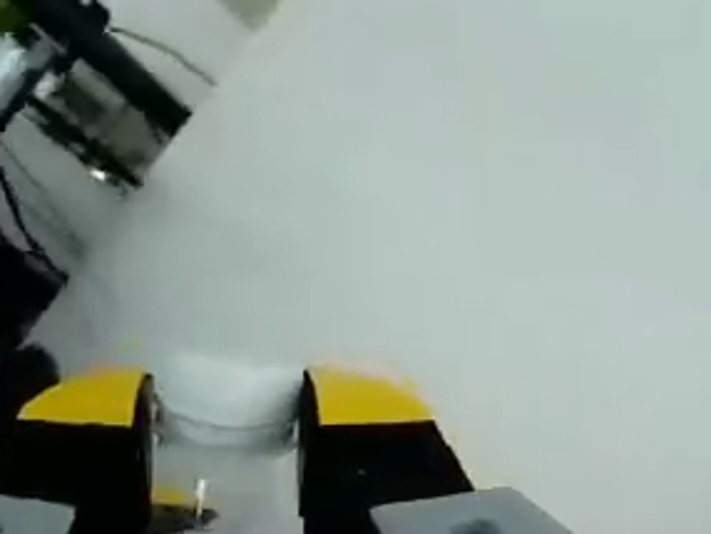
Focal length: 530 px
### Ranking the spot at pixel (548,396) and the spot at pixel (16,93) by distance from the camera, which comes out farther?
spot at pixel (16,93)

### What's the camera depth reading for the spot at pixel (533,304), in cm?
18

### Give the depth of the spot at pixel (555,416) relative to the camera. Use cm.
16

### Relative to the camera, is the spot at pixel (374,271) farther off than the spot at pixel (545,453)?
yes

### What is the depth value of the spot at pixel (125,219), in cm?
38

### Taking depth into account, what's the distance between the spot at pixel (16,93) and the spot at pixel (555,416), in cm?
34

